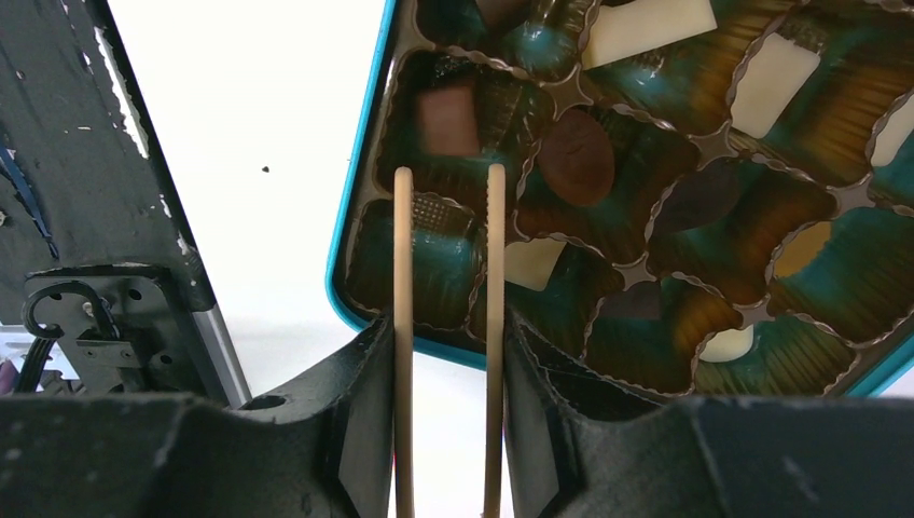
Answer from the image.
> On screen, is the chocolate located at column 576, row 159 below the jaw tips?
No.
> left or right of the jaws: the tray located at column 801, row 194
Right for the tray located at column 801, row 194.
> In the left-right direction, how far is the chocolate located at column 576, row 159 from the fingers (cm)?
3.9cm to the right, approximately.
